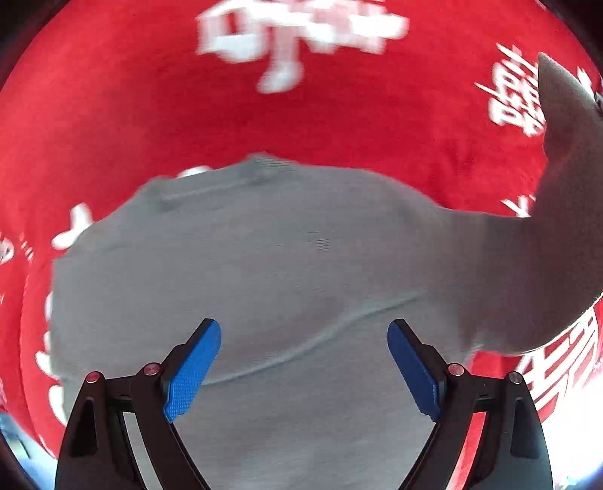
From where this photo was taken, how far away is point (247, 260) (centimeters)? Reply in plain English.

From where the picture was taken, point (247, 260) is about 16 centimeters away.

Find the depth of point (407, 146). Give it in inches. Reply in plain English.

The distance from the camera to point (407, 146) is 8 inches.

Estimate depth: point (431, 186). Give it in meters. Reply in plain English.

Point (431, 186) has a depth from the camera of 0.22 meters.

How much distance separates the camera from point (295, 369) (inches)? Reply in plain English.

From the lens, point (295, 369) is about 6 inches away.

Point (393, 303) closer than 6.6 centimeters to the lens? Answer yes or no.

no

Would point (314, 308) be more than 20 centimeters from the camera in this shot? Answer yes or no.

no

